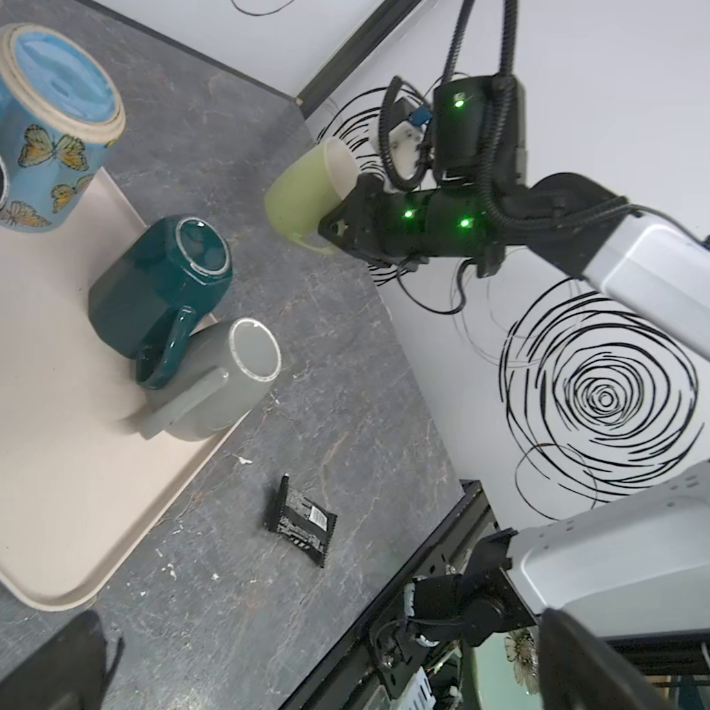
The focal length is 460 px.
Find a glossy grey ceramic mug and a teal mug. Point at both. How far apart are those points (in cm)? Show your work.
Glossy grey ceramic mug: at (230, 366), depth ≈ 34.9 cm
Teal mug: at (152, 297), depth ≈ 34.9 cm
Gap in the image plane ≈ 7.7 cm
Depth gap = 34.9 - 34.9 = 0.0 cm
Total distance = sqrt(gap in the image plane^2 + depth gap^2) = sqrt(7.7^2 + 0.0^2) = 7.7 cm
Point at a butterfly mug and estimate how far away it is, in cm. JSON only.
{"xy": [41, 99], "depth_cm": 29.1}
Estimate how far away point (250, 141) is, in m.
0.68
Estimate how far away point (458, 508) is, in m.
0.72
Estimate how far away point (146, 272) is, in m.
0.34
